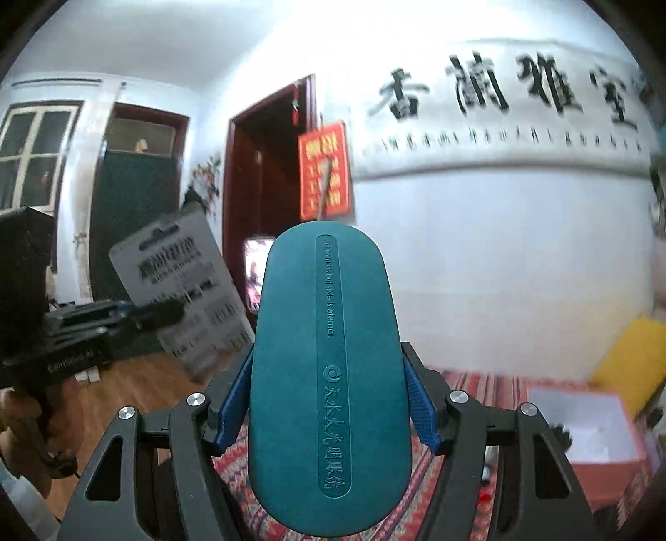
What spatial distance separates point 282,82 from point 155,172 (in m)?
1.518

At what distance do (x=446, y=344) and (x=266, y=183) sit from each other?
1.713m

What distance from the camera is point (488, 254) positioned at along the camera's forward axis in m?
0.834

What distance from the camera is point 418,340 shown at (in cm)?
101.1

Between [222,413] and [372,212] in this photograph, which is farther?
[372,212]

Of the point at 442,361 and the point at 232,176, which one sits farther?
the point at 232,176

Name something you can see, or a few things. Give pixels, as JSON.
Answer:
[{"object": "teal glasses case", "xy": [329, 375]}]

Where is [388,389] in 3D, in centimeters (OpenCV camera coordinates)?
(2.3, 4.1, 8.8)

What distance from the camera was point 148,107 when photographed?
5.449ft

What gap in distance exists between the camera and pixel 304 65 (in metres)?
1.279

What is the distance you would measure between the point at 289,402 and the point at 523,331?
102.1 centimetres

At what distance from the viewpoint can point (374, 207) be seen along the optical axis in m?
1.107

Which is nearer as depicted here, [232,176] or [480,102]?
[480,102]

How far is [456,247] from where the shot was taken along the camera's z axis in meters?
0.910

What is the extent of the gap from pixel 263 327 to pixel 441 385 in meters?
0.070

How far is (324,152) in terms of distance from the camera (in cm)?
122.2

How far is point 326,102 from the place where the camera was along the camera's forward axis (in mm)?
1207

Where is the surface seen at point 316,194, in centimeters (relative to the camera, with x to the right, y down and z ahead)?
(-6.0, -43.6, 125.9)
